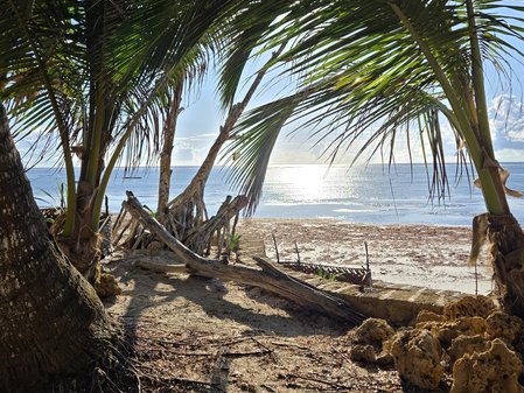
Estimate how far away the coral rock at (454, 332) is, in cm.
222.9
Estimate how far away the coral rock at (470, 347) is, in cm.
202.5
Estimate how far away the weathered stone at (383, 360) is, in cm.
224.4
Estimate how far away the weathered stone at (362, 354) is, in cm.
229.5
